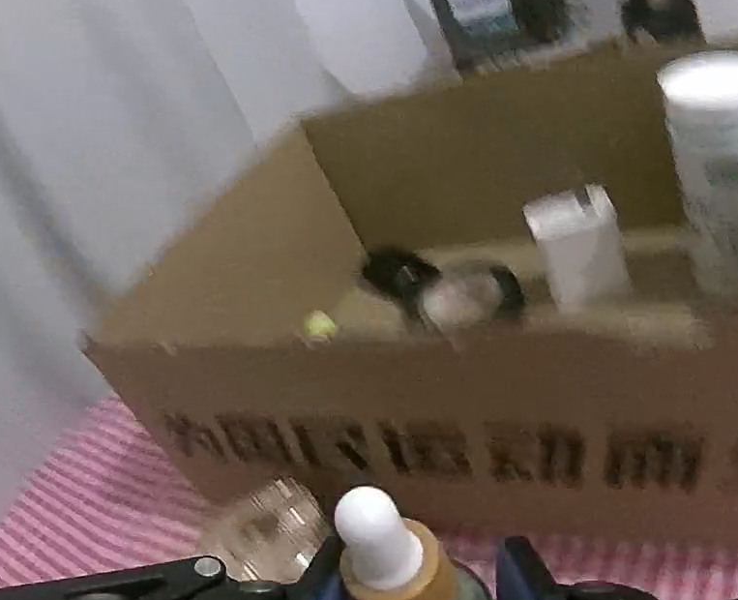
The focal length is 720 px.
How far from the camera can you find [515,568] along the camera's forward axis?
0.11m

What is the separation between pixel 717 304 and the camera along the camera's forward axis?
326 millimetres

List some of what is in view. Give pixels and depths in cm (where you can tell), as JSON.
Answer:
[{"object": "tall white jar", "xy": [723, 160], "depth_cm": 28.0}, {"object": "gold-lidded jar", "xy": [268, 534], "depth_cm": 26.7}, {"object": "open cardboard box", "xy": [510, 450], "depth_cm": 23.1}, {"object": "white charger", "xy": [573, 242], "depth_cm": 35.3}, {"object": "small yellow-green ball", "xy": [321, 324]}]

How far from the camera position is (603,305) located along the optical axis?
14.31 inches

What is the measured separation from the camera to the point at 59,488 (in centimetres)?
44.1

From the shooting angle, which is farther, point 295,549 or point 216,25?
point 216,25

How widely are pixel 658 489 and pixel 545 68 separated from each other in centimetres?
24.0

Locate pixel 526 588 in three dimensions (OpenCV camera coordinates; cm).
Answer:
(2.4, 4.3, 10.1)

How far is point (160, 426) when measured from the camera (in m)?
0.33

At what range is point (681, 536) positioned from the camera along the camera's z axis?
0.23 metres

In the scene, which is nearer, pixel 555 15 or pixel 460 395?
pixel 460 395

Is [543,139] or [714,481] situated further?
[543,139]

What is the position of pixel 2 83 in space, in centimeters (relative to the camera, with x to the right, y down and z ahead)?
(-68.3, -41.8, 118.8)

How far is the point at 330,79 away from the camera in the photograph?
155.8 centimetres

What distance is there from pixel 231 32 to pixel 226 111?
0.19 meters

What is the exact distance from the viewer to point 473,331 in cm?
20.1

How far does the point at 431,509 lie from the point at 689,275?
18.7 cm

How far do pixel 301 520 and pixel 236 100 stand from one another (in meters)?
1.53
